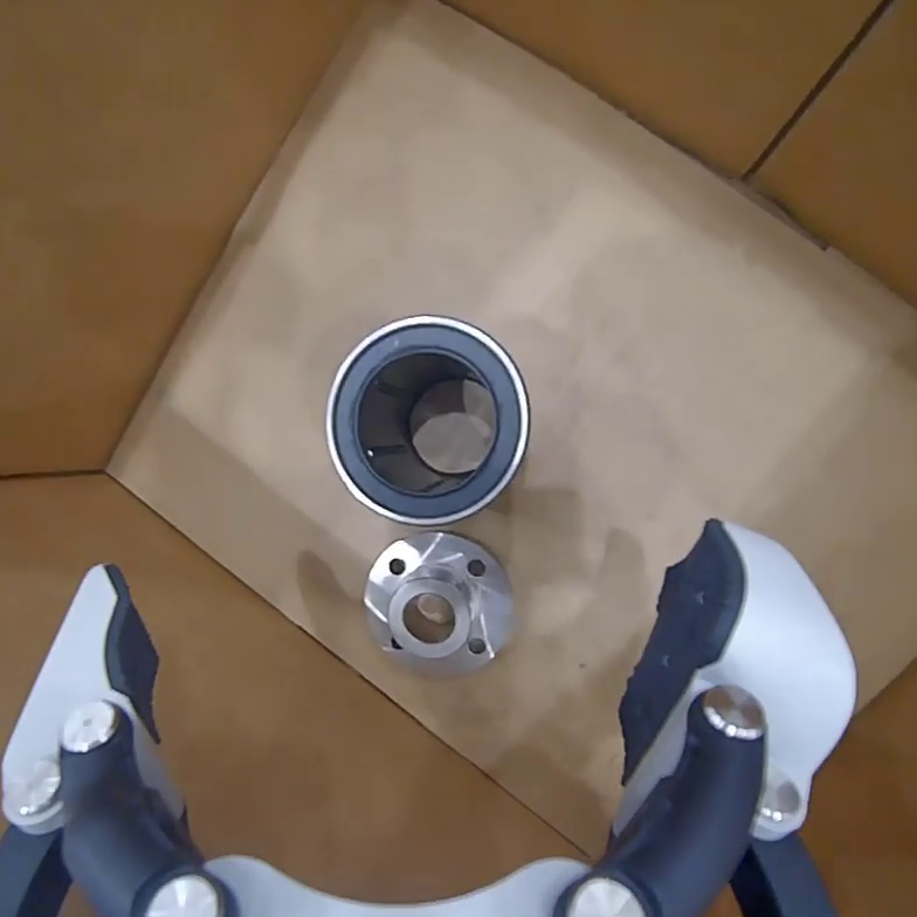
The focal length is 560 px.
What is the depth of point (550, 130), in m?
0.180
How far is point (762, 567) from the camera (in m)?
0.084
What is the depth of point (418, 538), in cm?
20.8
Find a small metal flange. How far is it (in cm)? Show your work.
Location: (435, 594)
Edge pixels: (365, 604), (511, 604)
Apparent size = 511 - 365 = 146 px
True size ~ 5.5 cm
Depth = focal length * true size / apparent size = 560 * 5.5 / 146 = 21.1 cm
